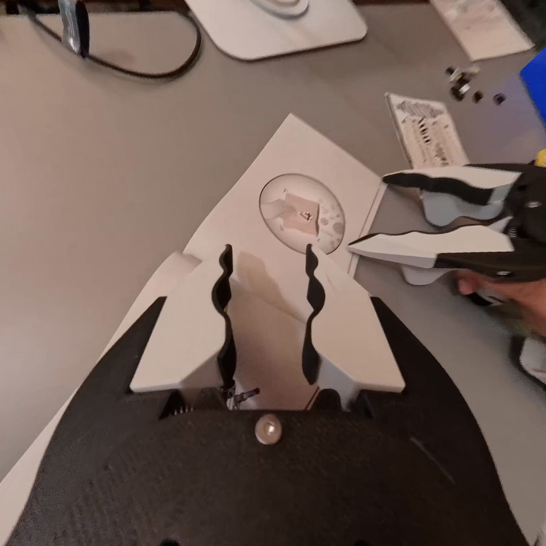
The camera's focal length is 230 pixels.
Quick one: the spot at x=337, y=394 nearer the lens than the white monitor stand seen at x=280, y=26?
Yes

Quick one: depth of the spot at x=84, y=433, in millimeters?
It's 53 mm away.

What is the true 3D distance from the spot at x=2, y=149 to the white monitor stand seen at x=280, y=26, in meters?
About 0.292 m apart.

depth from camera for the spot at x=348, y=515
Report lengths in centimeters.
Approximately 3.9 cm.

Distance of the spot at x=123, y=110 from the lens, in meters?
I'd estimate 0.185 m.

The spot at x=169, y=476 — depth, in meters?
Around 0.043 m.

